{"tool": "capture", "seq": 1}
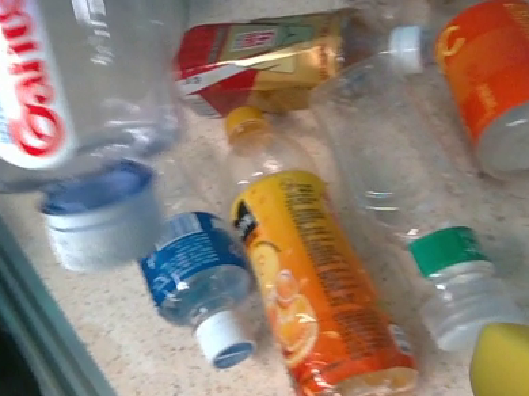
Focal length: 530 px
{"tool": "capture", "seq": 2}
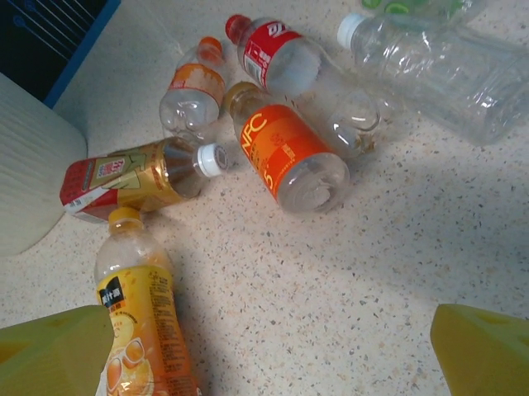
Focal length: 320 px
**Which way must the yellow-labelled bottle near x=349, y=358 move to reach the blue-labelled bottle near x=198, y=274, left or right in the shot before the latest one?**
Left.

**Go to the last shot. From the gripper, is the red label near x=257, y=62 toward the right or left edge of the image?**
Left.

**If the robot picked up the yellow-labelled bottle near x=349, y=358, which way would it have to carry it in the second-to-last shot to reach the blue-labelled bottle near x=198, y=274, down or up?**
Up.

